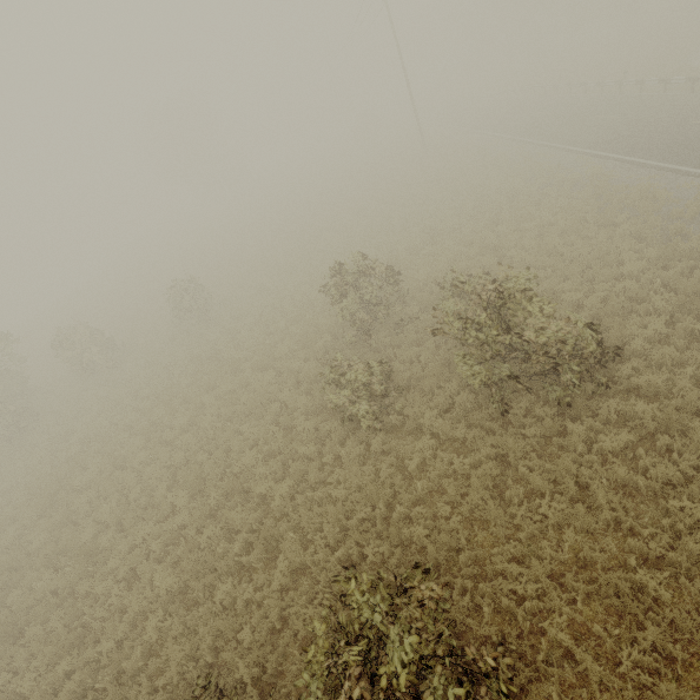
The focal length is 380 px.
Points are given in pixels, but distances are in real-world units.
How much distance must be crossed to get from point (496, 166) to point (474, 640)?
2565 centimetres

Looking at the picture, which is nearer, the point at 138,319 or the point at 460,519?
the point at 460,519

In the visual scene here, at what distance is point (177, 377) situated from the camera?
18.6 metres

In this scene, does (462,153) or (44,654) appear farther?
(462,153)

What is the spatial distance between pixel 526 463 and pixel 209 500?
28.2ft

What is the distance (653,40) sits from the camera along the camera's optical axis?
34.1 meters

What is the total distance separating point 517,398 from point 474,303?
282 centimetres

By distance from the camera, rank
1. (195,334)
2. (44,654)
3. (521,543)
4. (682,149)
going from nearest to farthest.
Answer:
1. (521,543)
2. (44,654)
3. (682,149)
4. (195,334)

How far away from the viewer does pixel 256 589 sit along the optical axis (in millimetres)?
8821

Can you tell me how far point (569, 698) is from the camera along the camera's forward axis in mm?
5359

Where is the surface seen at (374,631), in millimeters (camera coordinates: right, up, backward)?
(345, -3999, -5336)

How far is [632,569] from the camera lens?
640 centimetres

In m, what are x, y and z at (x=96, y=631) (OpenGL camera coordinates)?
(-6.36, -7.04, -9.58)

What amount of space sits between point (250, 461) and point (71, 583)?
5.86 m

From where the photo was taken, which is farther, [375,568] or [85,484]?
[85,484]

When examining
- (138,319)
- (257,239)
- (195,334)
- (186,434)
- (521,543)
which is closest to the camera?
(521,543)

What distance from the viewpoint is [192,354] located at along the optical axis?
747 inches
